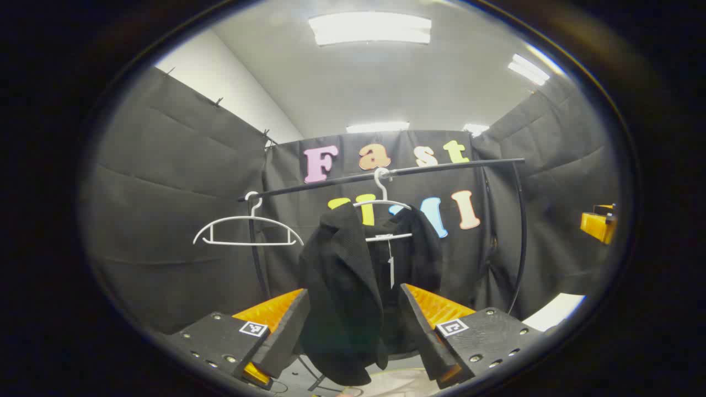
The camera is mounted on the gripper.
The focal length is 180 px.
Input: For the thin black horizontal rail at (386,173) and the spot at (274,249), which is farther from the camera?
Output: spot at (274,249)
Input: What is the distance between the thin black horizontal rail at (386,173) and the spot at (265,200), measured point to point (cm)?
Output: 109.6
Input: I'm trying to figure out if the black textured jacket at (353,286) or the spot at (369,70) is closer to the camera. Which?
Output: black textured jacket at (353,286)
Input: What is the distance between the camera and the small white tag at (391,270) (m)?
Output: 0.435
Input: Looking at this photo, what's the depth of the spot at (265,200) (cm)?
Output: 124.8
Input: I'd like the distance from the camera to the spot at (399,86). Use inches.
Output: 75.5
